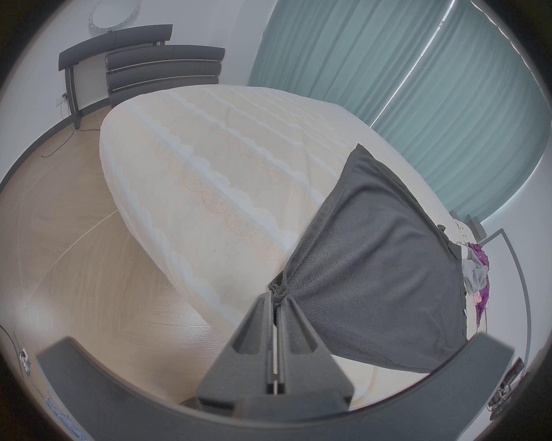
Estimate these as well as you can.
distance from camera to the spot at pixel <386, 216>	196 millimetres
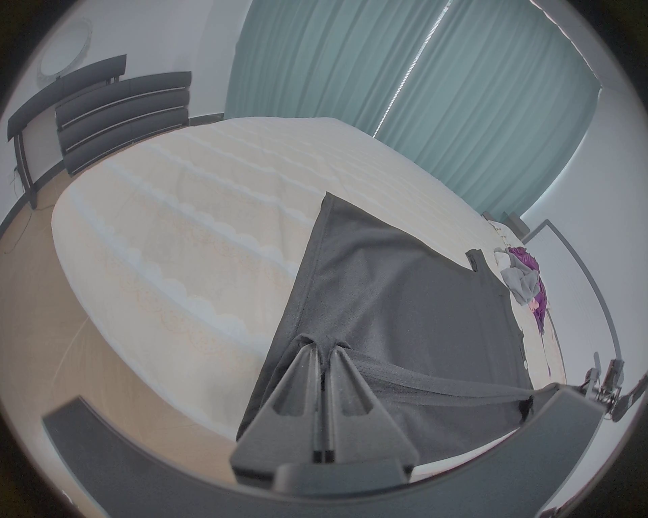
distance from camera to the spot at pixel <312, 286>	166 millimetres
